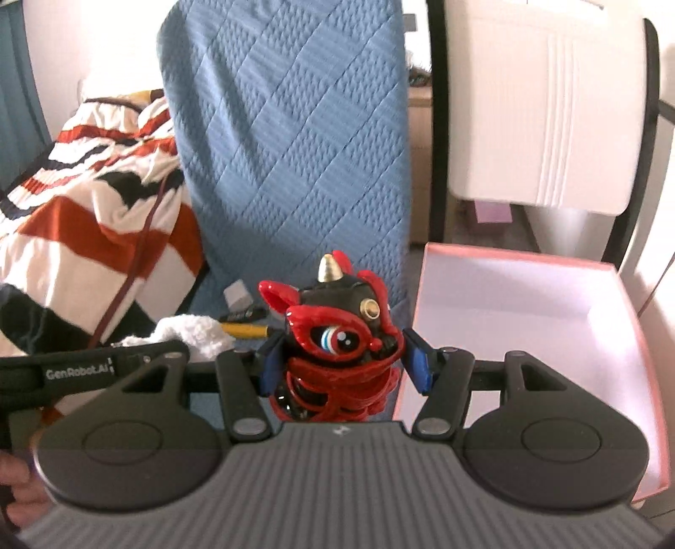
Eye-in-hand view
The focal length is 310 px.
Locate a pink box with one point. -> <519, 321>
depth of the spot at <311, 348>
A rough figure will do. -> around 11 centimetres
